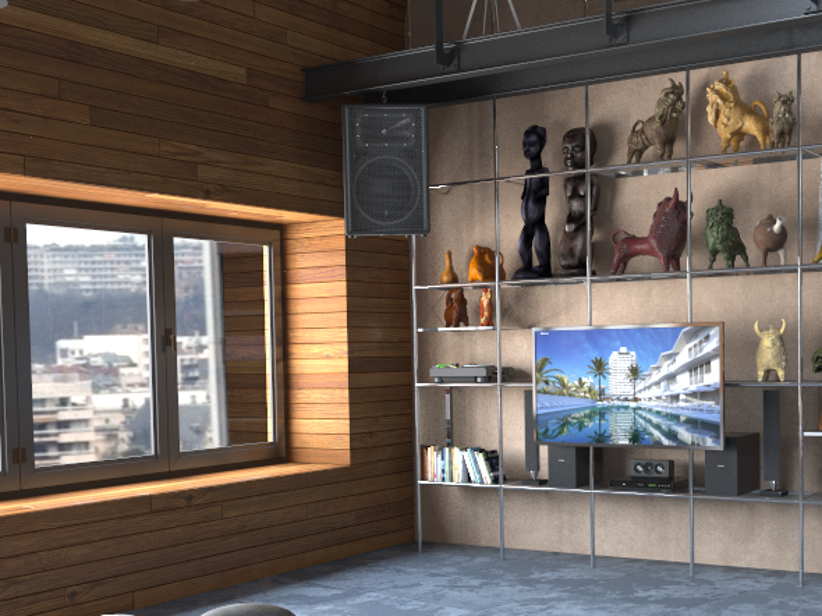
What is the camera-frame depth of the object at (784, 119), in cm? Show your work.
Opposite edges: (782, 92), (783, 147)
Physical size parallel to the image plane ≈ 27.0 cm
Size in the image = √((783 - 782)² + (147 - 92)²) = 55 px
Focal length ≈ 1240 px
Distance from the camera = focal length × physical size / size in the image = 1240 × 27.0 / 55 = 608.7 cm
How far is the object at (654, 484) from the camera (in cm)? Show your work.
Opposite edges: (609, 484), (689, 486)
Physical size parallel to the image plane ≈ 43.1 cm
Size in the image = √((689 - 609)² + (486 - 484)²) = 80 px
Distance from the camera = focal length × physical size / size in the image = 1240 × 43.1 / 80 = 668.0 cm
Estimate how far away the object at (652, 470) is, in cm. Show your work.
Opposite edges: (629, 470), (674, 470)
Physical size parallel to the image plane ≈ 24.1 cm
Size in the image = 674 - 629 = 45 px
Distance from the camera = focal length × physical size / size in the image = 1240 × 24.1 / 45 = 664.1 cm
